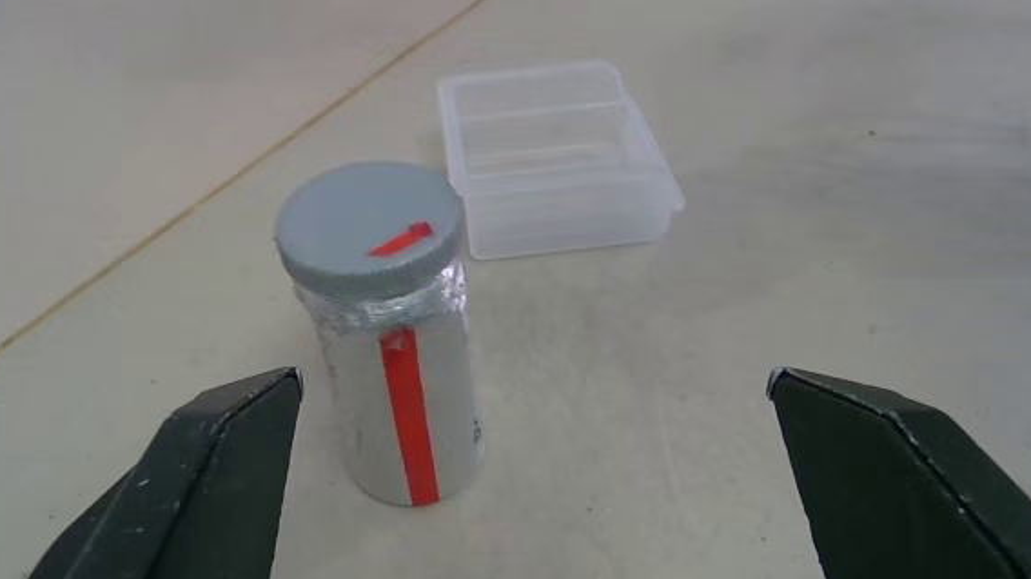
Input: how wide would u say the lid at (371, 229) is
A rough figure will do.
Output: I'd put it at 2 inches.
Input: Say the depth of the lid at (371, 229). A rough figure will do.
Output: I'd estimate 7 inches.
